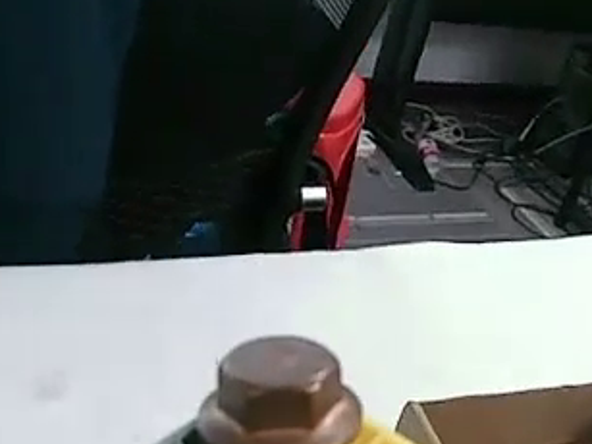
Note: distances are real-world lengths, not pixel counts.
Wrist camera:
> How far apart, point to point, are the spot at (307, 139) and the spot at (477, 184)? Roughly is fine.
146 cm
> How far into the scene is the spot at (139, 195), counting from the camera? Roughly is fine.
73 cm
> If you measured from the camera, would the bolt at pixel (278, 406) or the spot at (307, 139) be closer?
the bolt at pixel (278, 406)
